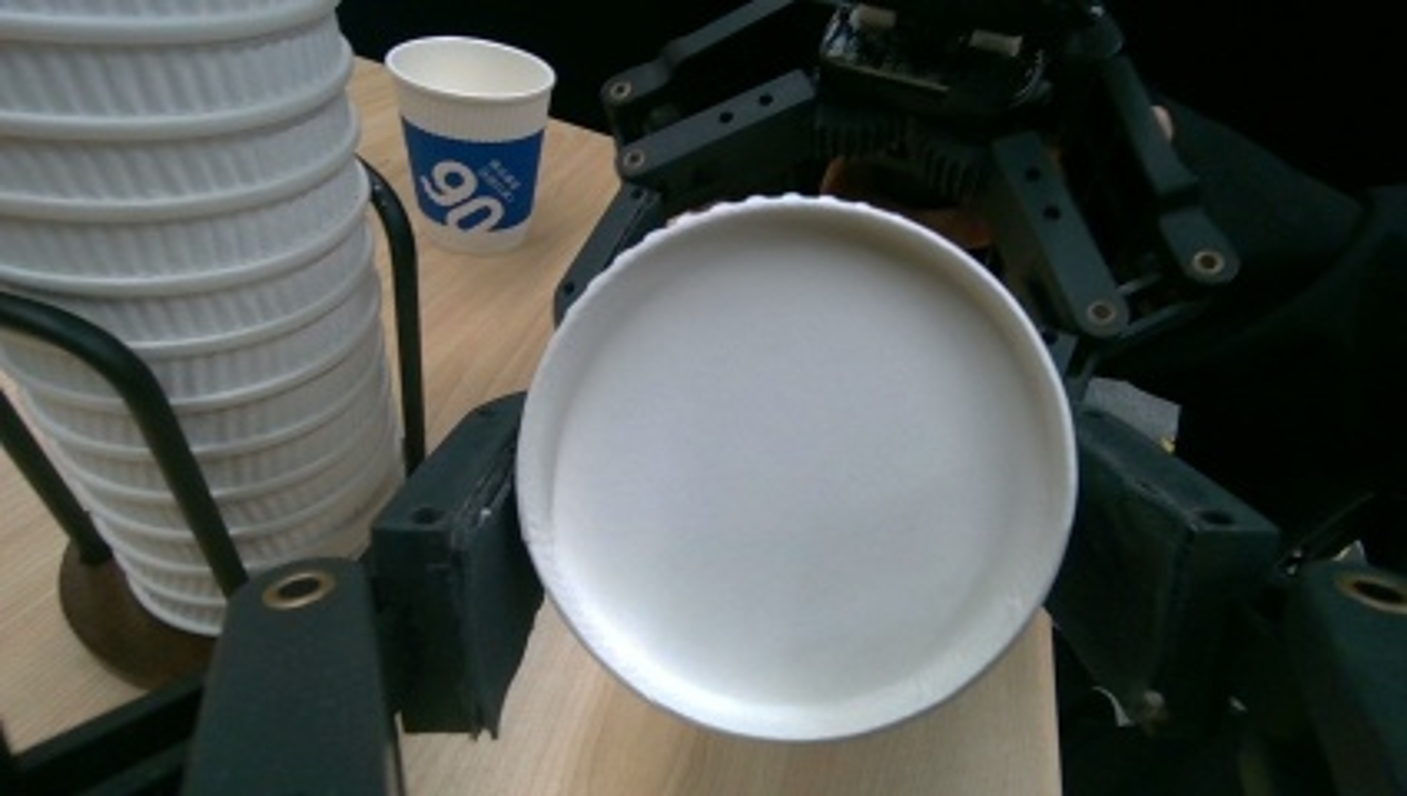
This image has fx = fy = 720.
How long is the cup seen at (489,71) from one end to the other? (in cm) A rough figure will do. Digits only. 11
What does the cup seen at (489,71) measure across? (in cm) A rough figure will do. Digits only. 6
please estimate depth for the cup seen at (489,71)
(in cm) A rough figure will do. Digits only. 39
